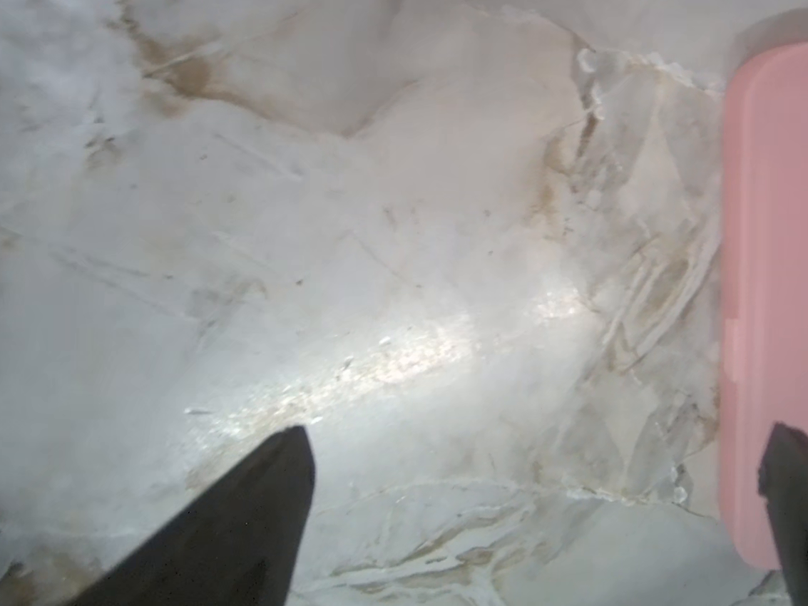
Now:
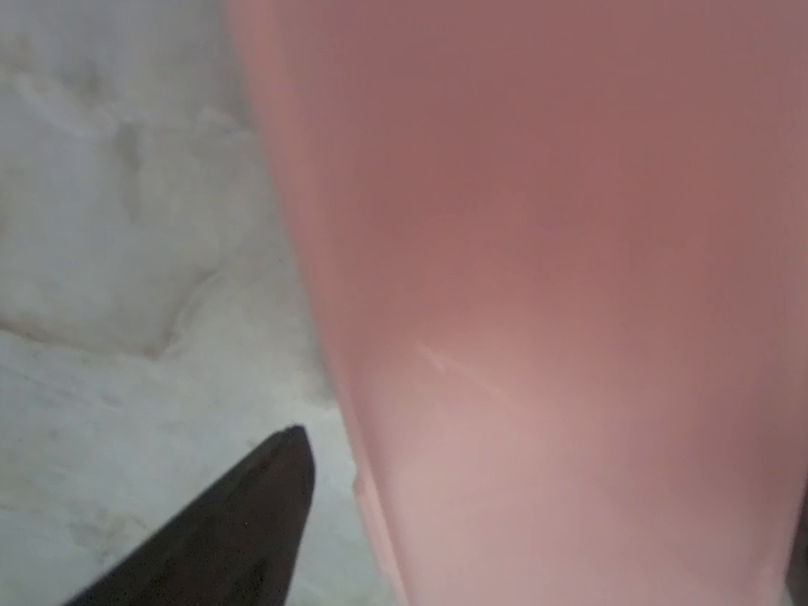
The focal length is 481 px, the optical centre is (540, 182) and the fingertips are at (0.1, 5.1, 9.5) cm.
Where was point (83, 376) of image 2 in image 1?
[285, 148]
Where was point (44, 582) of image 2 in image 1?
[125, 363]
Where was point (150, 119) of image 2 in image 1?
out of view
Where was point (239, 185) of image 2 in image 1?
[452, 31]
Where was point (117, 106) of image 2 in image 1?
out of view
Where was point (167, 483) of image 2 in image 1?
[306, 246]
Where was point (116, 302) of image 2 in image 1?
[341, 94]
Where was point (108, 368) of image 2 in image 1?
[309, 143]
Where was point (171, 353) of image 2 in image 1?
[361, 135]
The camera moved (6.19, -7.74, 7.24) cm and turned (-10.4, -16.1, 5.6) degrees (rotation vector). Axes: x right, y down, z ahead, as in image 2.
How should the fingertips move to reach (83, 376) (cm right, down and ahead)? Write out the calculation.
Same point in image 1: (285, 148)
Lens distortion: small
Without the rotation = (285, 148) rotated by (10.4, 16.1, -5.6) degrees = (430, 83)
Shift in x = 430 - 83 = 347 px
Pixels from centre = 430 - 540 = -110 px
Depth = (focal length * move right - pixels from centre * move ahead) / shift = (481 * 6.19 - (-110) * 7.24) / 347 = (2977.39 - (-796.4)) / 347 = 3773.79 / 347 = 10.9 cm
Right of the camera ≈ -10.4 cm
Down from the camera ≈ 4.1 cm
Offset = (right, down, depth) - fingertips = (-10.4, 4.1, 10.9) - (0.1, 5.1, 9.5) = (-10.5, -1.0, 1.4) cm
Is that point where the fingertips would close? no
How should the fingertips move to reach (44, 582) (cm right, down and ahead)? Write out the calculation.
Same point in image 1: (125, 363)
Lens distortion: small
Without the rotation = (125, 363) rotated by (10.4, 16.1, -5.6) degrees = (343, 273)
Shift in y = 273 - 582 = -309 px
Pixels from centre = 273 - 182 = 91 px
Depth = (focal length * move down - pixels from centre * move ahead) / shift = (481 * (-7.74) - 91 * 7.24) / (-309) = (-3722.94 - 658.84) / (-309) = -4381.78 / (-309) = 14.2 cm
Right of the camera ≈ -14.7 cm
Down from the camera ≈ 11.0 cm
Offset = (right, down, depth) - fingertips = (-14.7, 11.0, 14.2) - (0.1, 5.1, 9.5) = (-14.8, 5.9, 4.7) cm
Is that point where the fingertips would close? no
